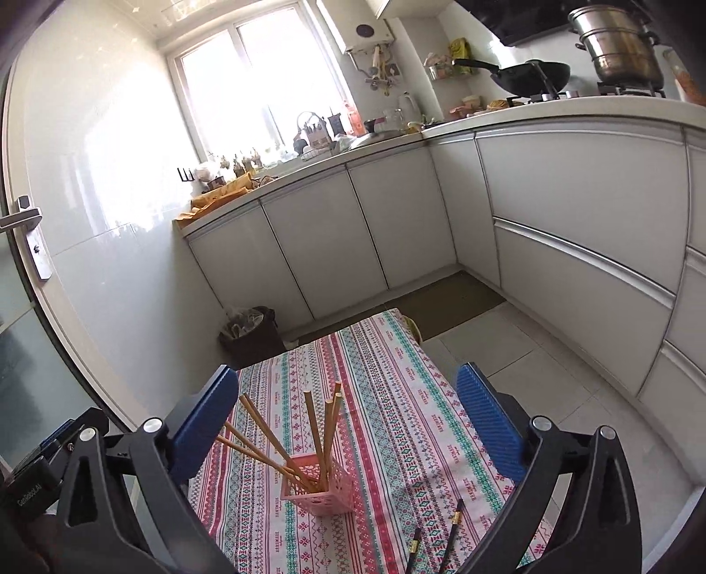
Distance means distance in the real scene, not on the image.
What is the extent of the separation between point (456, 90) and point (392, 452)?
1740 millimetres

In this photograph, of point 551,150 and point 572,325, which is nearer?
point 551,150

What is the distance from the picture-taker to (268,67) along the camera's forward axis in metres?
1.338

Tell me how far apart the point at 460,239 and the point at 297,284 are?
32.50 inches

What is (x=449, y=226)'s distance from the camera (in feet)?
4.211

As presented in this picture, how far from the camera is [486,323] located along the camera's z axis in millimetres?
1015

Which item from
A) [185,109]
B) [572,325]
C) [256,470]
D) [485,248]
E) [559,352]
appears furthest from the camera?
[185,109]

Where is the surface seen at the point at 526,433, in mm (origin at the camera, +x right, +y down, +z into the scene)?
(54, 43, 60)

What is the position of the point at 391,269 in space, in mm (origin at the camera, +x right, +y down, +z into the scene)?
(213, -111, 1331)

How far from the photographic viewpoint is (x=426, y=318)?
1.205 metres

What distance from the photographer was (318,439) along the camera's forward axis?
0.289 m

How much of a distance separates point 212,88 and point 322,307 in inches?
67.71

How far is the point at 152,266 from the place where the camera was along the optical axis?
792mm

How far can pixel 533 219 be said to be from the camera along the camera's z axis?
2.187 feet

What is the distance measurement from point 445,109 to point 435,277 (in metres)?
0.988

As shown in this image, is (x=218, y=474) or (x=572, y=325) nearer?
(x=218, y=474)

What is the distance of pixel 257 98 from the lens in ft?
4.688
